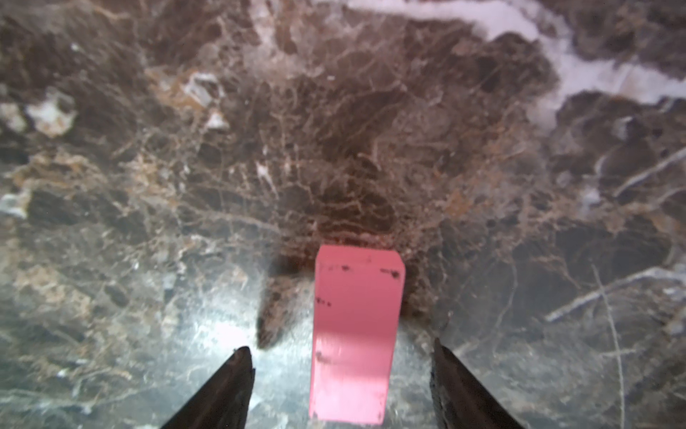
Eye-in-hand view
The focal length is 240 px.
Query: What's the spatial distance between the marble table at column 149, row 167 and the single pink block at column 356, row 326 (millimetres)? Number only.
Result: 90
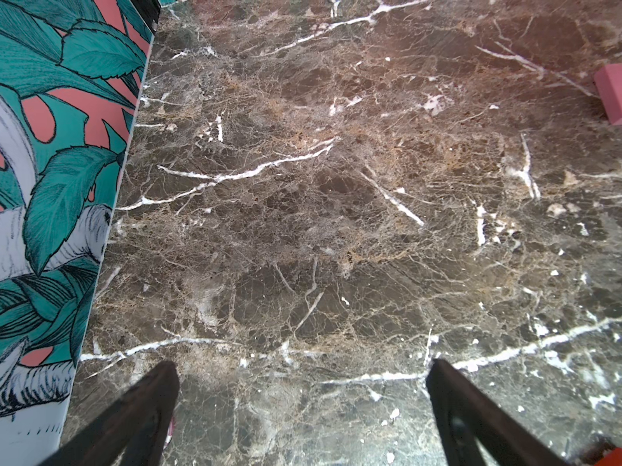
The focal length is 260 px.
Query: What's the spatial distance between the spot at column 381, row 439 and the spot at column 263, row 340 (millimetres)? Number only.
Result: 128
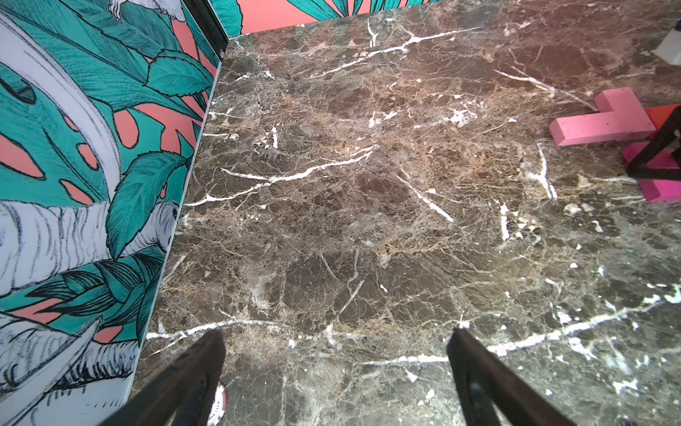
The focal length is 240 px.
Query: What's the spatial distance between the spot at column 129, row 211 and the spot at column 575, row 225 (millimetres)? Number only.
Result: 538
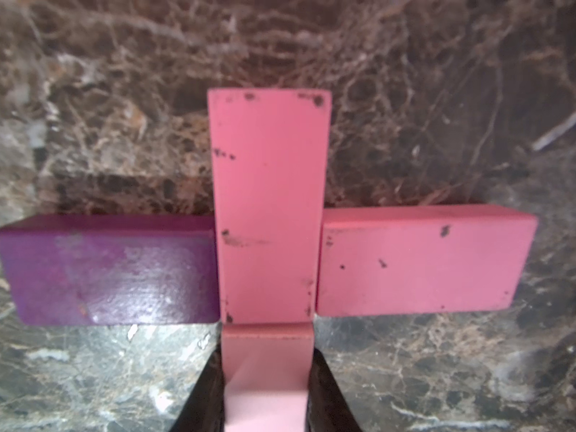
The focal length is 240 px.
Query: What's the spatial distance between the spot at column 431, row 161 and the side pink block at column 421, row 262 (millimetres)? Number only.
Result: 30
